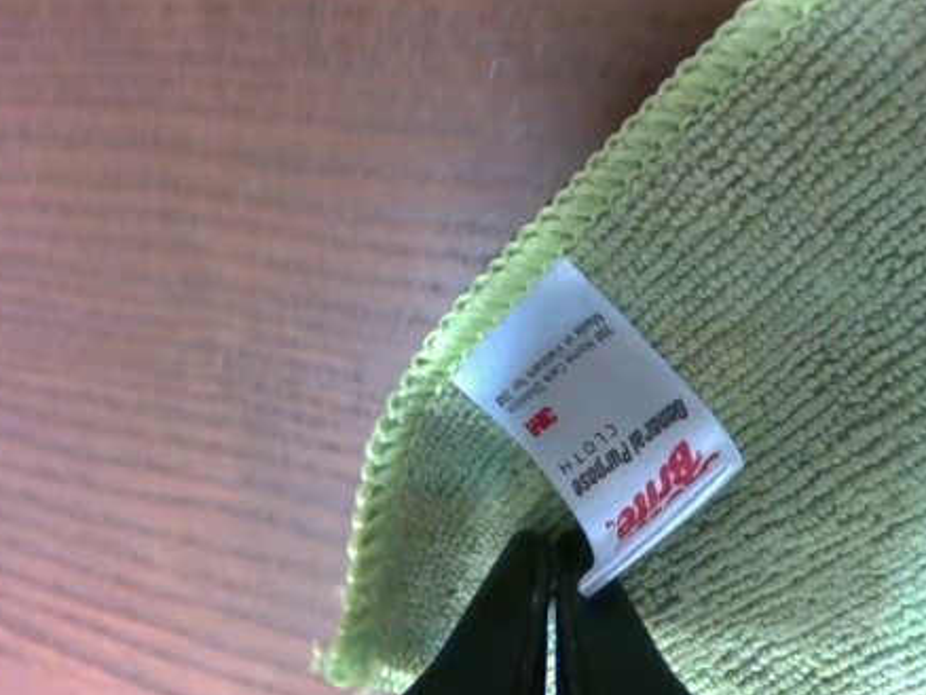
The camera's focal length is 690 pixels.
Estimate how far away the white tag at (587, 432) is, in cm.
8.2
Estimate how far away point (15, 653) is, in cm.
14.4
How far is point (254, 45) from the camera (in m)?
0.087
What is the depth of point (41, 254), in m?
0.108
